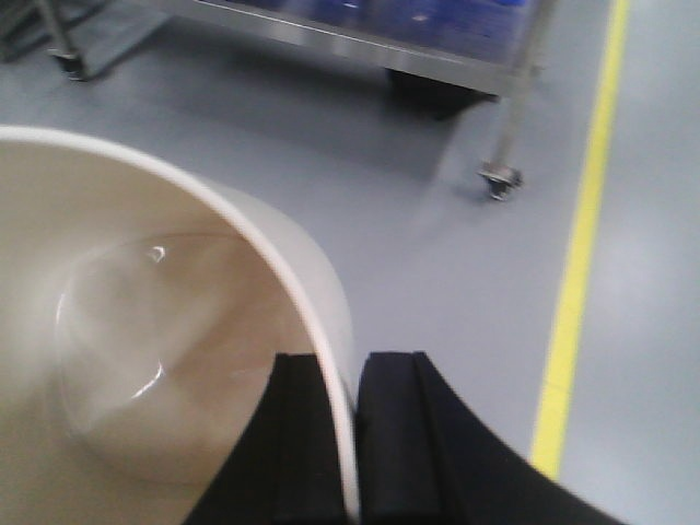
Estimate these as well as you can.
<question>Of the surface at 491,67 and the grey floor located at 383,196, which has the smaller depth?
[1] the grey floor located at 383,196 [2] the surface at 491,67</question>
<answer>2</answer>
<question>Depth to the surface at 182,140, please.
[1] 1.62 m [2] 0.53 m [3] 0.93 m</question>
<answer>1</answer>
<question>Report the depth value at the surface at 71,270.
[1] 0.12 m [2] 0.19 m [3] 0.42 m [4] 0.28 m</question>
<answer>2</answer>
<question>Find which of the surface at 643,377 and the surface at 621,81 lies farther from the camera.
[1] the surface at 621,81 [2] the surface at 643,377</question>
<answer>1</answer>
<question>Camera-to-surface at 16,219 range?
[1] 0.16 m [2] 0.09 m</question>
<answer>1</answer>
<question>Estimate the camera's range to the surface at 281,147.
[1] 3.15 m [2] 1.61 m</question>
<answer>2</answer>
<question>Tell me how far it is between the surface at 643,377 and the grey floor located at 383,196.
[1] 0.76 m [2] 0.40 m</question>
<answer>1</answer>
